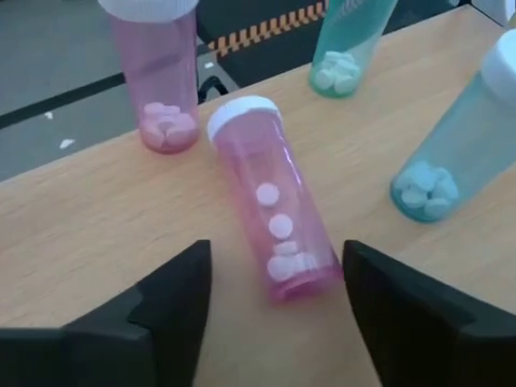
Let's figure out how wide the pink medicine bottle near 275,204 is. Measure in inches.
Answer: 0.9 in
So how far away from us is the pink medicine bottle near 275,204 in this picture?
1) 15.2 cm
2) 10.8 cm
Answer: 2
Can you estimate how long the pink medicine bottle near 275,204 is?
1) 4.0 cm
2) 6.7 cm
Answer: 2
